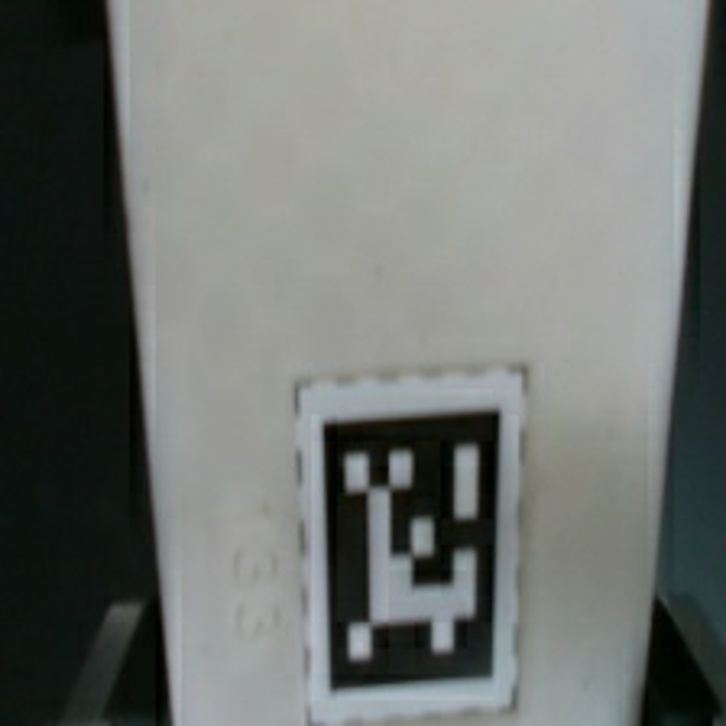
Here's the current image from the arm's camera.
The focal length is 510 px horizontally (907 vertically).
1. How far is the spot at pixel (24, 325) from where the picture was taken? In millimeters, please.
218mm from the camera.
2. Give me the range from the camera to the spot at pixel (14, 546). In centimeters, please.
Around 23.6cm.
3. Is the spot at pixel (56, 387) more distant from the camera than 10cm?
Yes.
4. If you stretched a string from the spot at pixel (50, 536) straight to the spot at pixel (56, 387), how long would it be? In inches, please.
About 1.7in apart.
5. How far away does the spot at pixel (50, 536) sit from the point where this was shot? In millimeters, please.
Roughly 235mm from the viewpoint.
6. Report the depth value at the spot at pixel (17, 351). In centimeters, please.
The spot at pixel (17, 351) sits about 22.0cm away.
